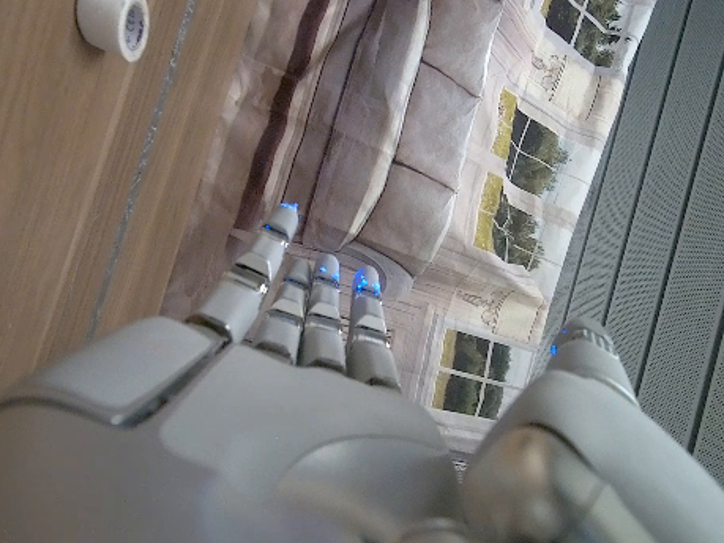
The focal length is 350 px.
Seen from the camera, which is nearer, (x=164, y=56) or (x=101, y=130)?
(x=101, y=130)

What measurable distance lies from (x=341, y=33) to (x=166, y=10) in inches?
16.27

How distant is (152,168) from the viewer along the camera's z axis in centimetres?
40.6

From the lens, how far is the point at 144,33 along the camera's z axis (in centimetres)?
25.8

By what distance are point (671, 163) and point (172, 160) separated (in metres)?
1.848

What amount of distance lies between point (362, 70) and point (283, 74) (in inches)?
5.66

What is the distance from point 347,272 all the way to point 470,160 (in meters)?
0.326

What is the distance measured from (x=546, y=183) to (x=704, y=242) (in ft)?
2.938

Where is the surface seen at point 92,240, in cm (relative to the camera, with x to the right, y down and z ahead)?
(-24.6, -2.5, 32.0)

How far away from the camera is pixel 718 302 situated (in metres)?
1.166

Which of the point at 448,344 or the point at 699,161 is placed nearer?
the point at 448,344

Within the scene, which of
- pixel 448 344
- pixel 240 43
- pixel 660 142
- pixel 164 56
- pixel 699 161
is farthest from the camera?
pixel 660 142

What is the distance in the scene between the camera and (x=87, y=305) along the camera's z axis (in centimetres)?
34.7

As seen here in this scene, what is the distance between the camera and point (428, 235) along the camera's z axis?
2.236ft

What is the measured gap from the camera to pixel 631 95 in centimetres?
176.0

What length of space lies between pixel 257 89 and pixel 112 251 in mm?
402

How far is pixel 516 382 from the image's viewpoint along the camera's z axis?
2.731ft

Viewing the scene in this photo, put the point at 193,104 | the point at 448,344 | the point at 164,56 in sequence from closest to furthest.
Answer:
1. the point at 164,56
2. the point at 193,104
3. the point at 448,344

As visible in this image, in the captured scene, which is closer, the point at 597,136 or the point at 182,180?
the point at 182,180

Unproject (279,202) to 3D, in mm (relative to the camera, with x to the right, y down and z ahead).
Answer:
(-145, -111, 622)

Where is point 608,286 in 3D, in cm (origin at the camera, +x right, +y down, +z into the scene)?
(109.1, 6.5, 155.5)

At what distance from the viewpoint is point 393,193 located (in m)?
0.654

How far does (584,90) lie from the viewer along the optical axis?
86.9 centimetres
